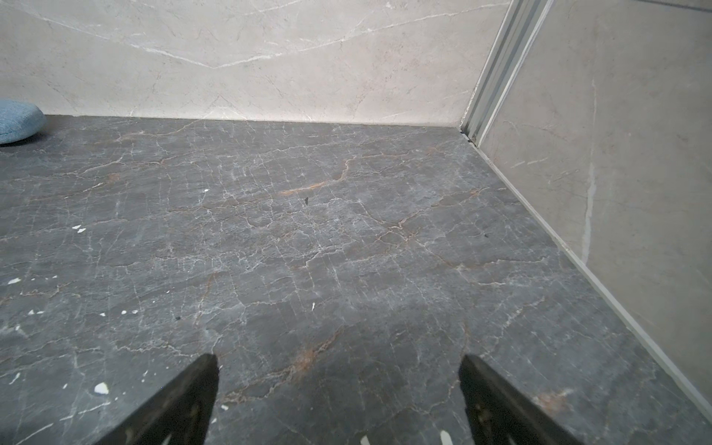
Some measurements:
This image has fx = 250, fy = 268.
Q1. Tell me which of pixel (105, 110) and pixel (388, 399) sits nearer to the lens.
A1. Pixel (388, 399)

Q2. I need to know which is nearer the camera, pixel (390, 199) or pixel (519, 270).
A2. Pixel (519, 270)

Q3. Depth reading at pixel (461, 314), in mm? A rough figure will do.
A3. 202 mm

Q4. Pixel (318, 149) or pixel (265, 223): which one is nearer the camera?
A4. Pixel (265, 223)

